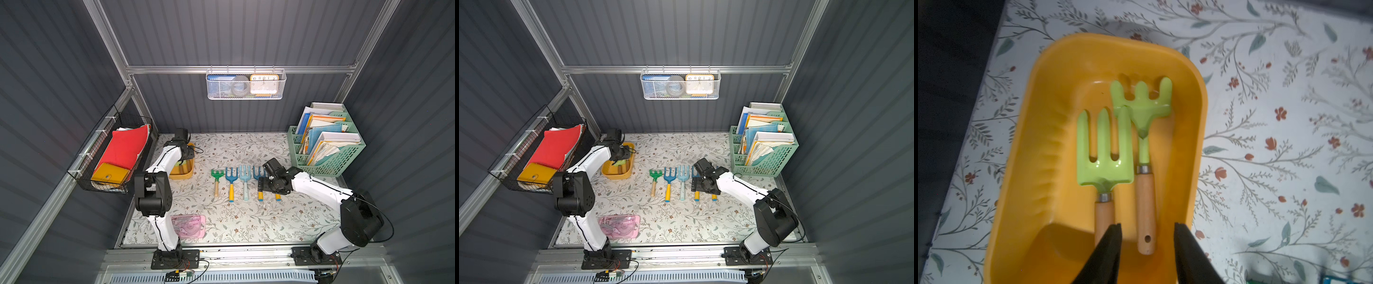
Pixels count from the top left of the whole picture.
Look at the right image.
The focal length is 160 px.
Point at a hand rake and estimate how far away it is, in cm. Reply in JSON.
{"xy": [1145, 197], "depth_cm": 18.2}
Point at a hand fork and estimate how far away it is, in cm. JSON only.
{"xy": [1102, 152], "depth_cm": 19.9}
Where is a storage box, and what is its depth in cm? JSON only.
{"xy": [1035, 147], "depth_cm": 16.4}
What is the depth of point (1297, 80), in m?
0.211
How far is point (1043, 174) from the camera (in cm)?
17.9
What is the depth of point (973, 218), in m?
0.199
